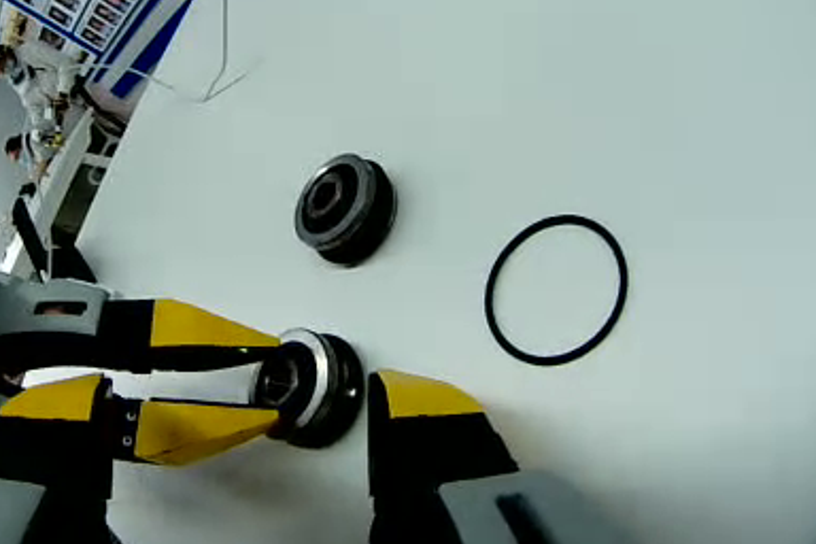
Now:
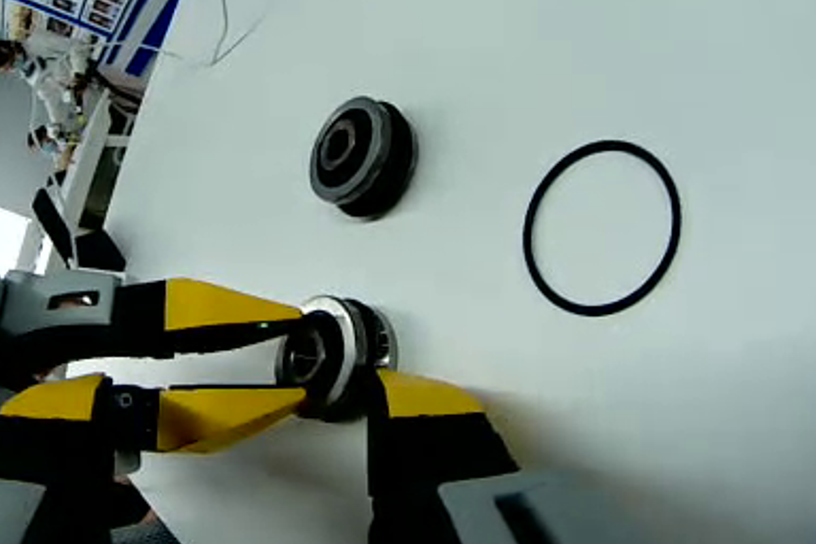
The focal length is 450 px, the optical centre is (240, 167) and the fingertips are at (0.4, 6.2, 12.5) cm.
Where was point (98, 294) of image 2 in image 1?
[86, 305]
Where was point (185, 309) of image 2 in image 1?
[172, 327]
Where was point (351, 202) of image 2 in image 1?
[332, 249]
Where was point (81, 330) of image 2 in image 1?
[66, 337]
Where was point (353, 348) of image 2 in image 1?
[325, 379]
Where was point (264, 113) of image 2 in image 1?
[253, 156]
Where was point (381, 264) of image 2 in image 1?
[355, 306]
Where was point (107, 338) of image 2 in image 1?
[90, 348]
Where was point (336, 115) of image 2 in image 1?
[325, 168]
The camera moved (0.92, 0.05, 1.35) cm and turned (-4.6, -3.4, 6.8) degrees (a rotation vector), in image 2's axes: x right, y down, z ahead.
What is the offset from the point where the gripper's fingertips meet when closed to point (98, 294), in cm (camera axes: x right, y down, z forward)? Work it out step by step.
Same point in image 1: (86, 305)
Lens distortion: small
With the camera's turn undone = (86, 305) rotated by (4.6, 3.4, -6.8) degrees = (133, 279)
Parallax in x = 133 - 98 = 35 px
Pixels from centre = 133 - 240 = -107 px
Depth = (focal length · move right - pixels from centre · move ahead) / parallax = (450 · 0.92 - (-107) · 1.35) / 35 = (414 - (-144.45)) / 35 = 558.45 / 35 = 16.0 cm
Right of the camera ≈ -5.3 cm
Down from the camera ≈ 4.8 cm
From the fingertips = (right, down, depth) - fingertips = (-5.3, 4.8, 16.0) - (0.4, 6.2, 12.5) = (-5.7, -1.4, 3.5) cm
Between the fingers? no
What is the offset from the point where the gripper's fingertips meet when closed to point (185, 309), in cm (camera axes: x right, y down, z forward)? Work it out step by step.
Same point in image 1: (172, 327)
Lens distortion: small
With the camera's turn undone = (172, 327) rotated by (4.6, 3.4, -6.8) degrees = (217, 292)
Parallax in x = 217 - 185 = 32 px
Pixels from centre = 217 - 240 = -23 px
Depth = (focal length · move right - pixels from centre · move ahead) / parallax = (450 · 0.92 - (-23) · 1.35) / 32 = (414 - (-31.05)) / 32 = 445.05 / 32 = 13.9 cm
Right of the camera ≈ -1.7 cm
Down from the camera ≈ 4.6 cm
From the fingertips = (right, down, depth) - fingertips = (-1.7, 4.6, 13.9) - (0.4, 6.2, 12.5) = (-2.1, -1.6, 1.4) cm
Between the fingers? maybe
